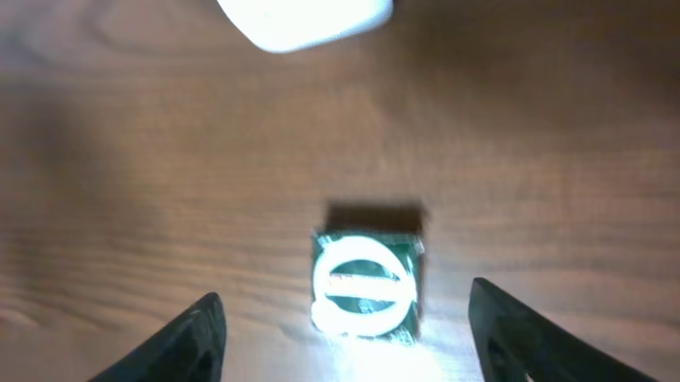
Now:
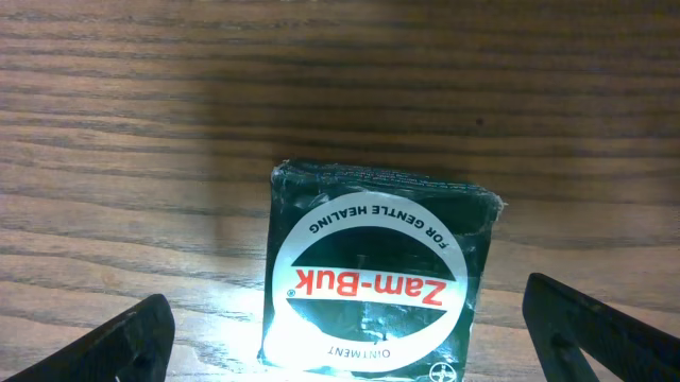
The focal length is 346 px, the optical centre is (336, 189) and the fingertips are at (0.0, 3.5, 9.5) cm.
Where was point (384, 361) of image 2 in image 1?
[373, 329]
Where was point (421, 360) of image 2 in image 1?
[392, 329]
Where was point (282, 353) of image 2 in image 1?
[322, 324]
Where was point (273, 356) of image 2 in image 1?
[318, 325]
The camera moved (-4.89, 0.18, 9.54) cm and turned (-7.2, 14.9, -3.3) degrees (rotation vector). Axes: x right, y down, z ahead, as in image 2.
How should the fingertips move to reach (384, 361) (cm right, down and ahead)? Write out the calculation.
Match in image 1: (373, 329)
Lens distortion: small
Corrected for the turn = (373, 329) rotated by (7.2, -14.9, 3.3) degrees = (276, 281)
Disparity in x = 276 - 384 = -108 px
Pixels from centre = 276 - 336 = -60 px
Depth = (focal length · move right - pixels from centre · move ahead) / disparity = (346 · (-4.89) - (-60) · 9.54) / (-108) = (-1691.94 - (-572.4)) / (-108) = -1119.54 / (-108) = 10.4 cm
Right of the camera = (x - centre x) · depth / focal length = (384 - 336) · 10.4 / 346 = 1.4 cm
Down from the camera = (y - centre y) · depth / focal length = (361 - 189) · 10.4 / 346 = 5.2 cm
Offset = (right, down, depth) - fingertips = (1.4, 5.2, 10.4) - (0.0, 3.5, 9.5) = (1.4, 1.7, 0.9) cm
If I closed now, would that point be between the fingertips? no
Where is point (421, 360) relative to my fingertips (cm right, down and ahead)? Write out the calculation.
Match in image 1: (392, 329)
Lens distortion: small
Corrected for the turn = (392, 329) rotated by (7.2, -14.9, 3.3) degrees = (294, 280)
Disparity in x = 294 - 421 = -127 px
Pixels from centre = 294 - 336 = -42 px
Depth = (focal length · move right - pixels from centre · move ahead) / disparity = (346 · (-4.89) - (-42) · 9.54) / (-127) = (-1691.94 - (-400.68)) / (-127) = -1291.26 / (-127) = 10.2 cm
Right of the camera = (x - centre x) · depth / focal length = (421 - 336) · 10.2 / 346 = 2.5 cm
Down from the camera = (y - centre y) · depth / focal length = (360 - 189) · 10.2 / 346 = 5.0 cm
Offset = (right, down, depth) - fingertips = (2.5, 5.0, 10.2) - (0.0, 3.5, 9.5) = (2.5, 1.5, 0.7) cm
If I closed now, would that point be between the fingertips? maybe
